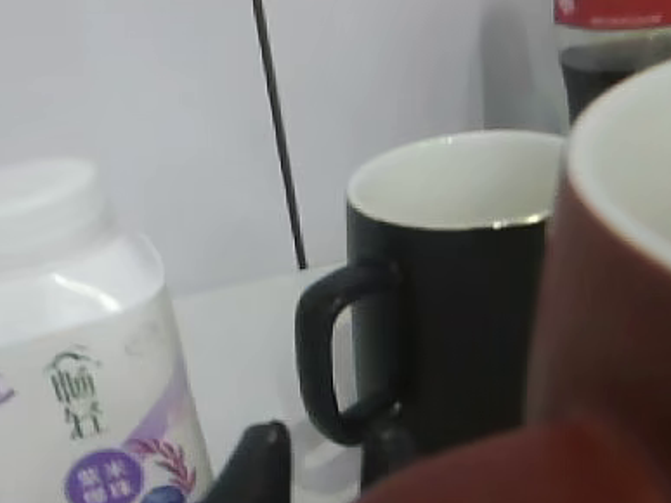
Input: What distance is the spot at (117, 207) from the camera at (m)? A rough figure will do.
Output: ~0.39 m
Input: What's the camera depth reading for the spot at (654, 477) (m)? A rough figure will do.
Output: ~0.08 m
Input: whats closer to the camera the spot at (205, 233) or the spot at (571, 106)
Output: the spot at (571, 106)
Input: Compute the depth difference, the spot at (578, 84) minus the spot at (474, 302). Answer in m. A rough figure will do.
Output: ~0.09 m
